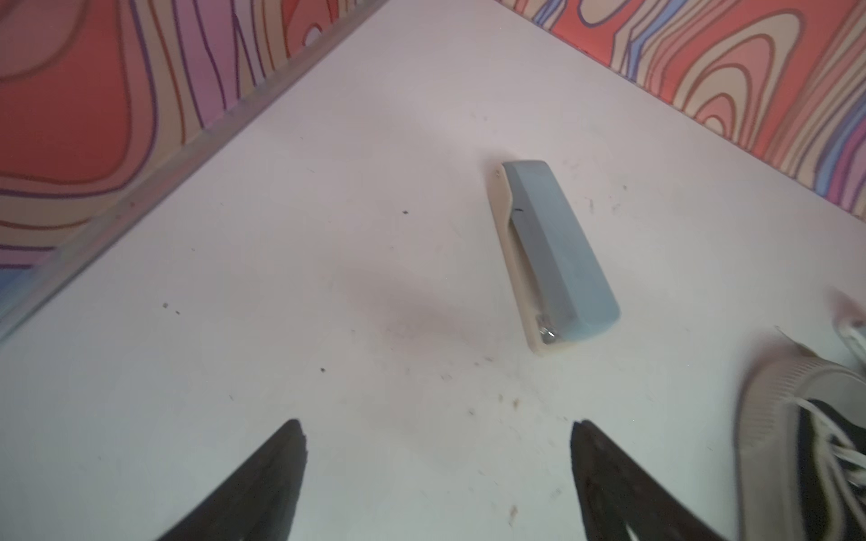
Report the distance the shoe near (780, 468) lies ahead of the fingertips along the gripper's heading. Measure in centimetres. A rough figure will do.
7
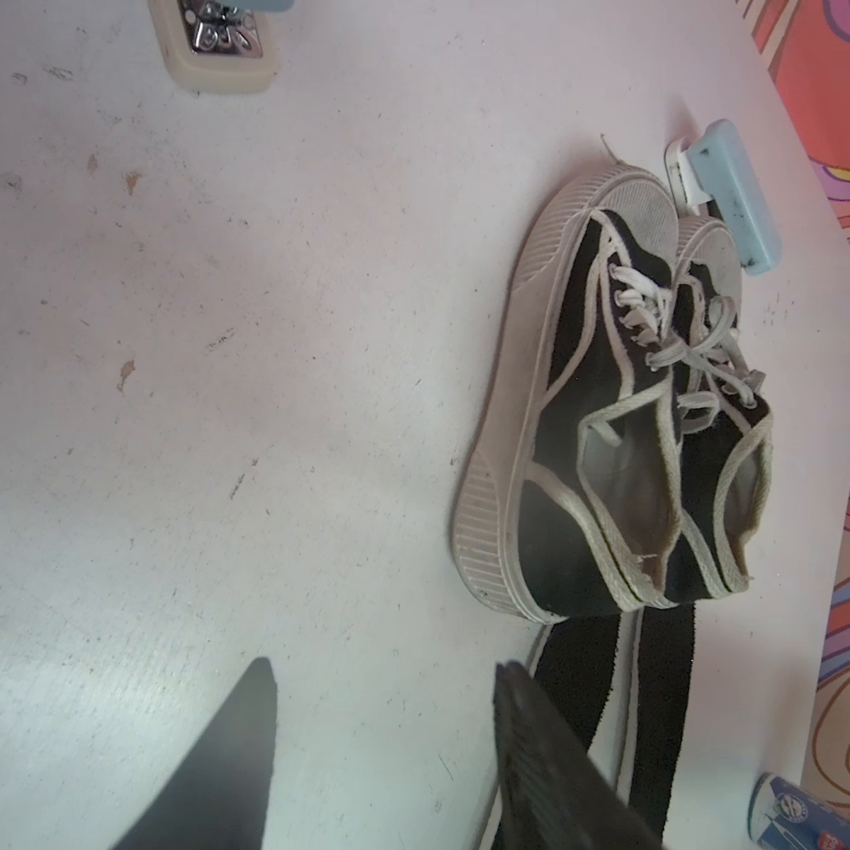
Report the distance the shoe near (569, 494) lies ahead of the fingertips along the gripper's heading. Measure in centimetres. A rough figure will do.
11
